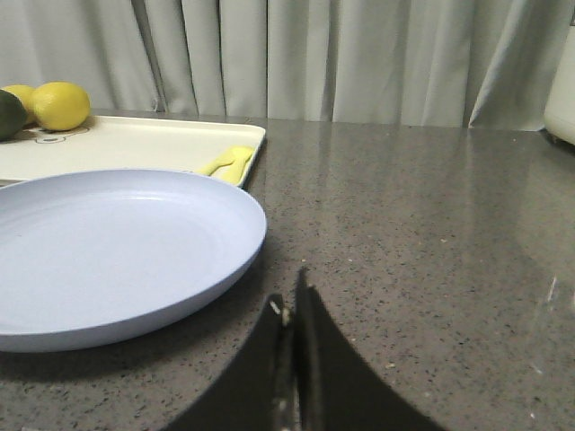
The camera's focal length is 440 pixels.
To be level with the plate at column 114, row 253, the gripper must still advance 0.185 m.
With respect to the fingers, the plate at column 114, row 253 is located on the left.
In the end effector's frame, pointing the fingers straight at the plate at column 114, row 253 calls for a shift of 0.126 m left and 0.073 m down.
